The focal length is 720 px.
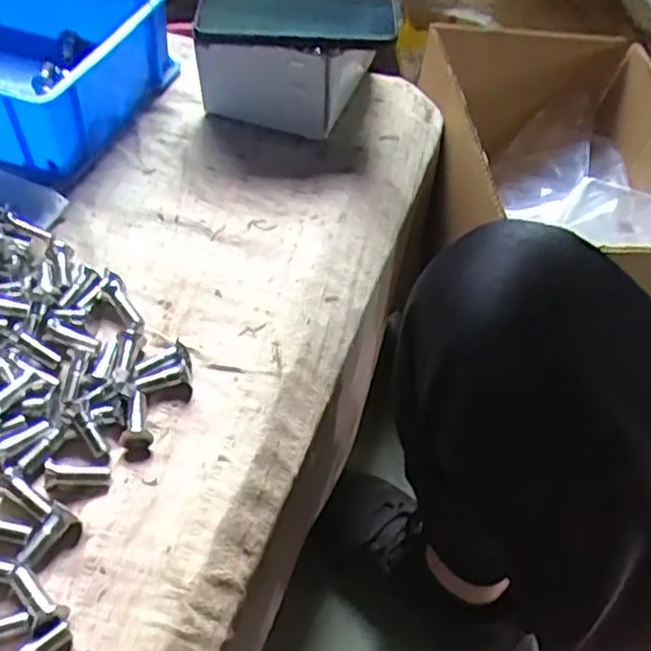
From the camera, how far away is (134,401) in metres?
0.44

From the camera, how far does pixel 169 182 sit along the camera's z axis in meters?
0.60

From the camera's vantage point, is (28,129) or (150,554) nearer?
(150,554)

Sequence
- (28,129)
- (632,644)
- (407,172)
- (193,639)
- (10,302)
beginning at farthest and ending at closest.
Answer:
(407,172)
(28,129)
(10,302)
(193,639)
(632,644)

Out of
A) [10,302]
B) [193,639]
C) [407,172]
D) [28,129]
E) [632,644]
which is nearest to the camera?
[632,644]

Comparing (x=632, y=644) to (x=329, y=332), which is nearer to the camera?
(x=632, y=644)

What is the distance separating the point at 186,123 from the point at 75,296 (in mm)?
220

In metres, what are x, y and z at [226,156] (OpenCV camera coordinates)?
(-0.085, -0.146, 0.620)

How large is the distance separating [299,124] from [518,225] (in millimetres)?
317

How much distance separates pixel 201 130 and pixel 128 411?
0.994 feet

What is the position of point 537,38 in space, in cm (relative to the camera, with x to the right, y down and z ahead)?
(23.4, -31.7, 78.7)

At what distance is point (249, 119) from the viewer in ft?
2.12

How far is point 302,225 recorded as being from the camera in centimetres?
55.9

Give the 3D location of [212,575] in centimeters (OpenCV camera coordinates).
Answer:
(-6.2, 13.7, 39.2)

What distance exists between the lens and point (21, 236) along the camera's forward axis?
52.9cm

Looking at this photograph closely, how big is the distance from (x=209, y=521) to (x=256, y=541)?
0.120 feet

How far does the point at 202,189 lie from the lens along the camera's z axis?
58.6cm

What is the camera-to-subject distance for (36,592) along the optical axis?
1.202 feet

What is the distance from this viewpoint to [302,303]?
1.666ft

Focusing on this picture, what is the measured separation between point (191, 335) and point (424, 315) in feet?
0.61

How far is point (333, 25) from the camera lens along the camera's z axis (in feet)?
2.06

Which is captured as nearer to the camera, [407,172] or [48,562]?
[48,562]

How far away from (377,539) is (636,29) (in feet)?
2.35
